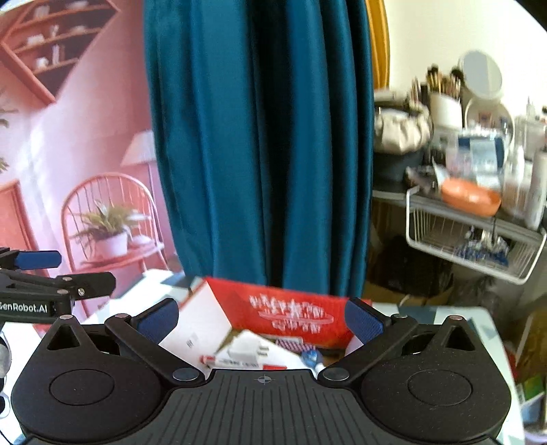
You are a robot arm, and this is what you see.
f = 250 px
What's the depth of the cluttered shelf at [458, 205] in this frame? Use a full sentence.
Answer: Relative to the camera, the cluttered shelf at [458, 205] sits at a depth of 39.0 centimetres.
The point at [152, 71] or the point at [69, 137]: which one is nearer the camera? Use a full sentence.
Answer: Of the point at [152, 71] and the point at [69, 137], the camera is closer to the point at [152, 71].
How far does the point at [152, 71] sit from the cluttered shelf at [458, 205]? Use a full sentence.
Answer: A string stretched from the cluttered shelf at [458, 205] to the point at [152, 71] would measure 66.2 centimetres.
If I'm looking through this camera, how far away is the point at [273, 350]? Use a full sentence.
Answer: The range from the camera to the point at [273, 350] is 40.8 centimetres.
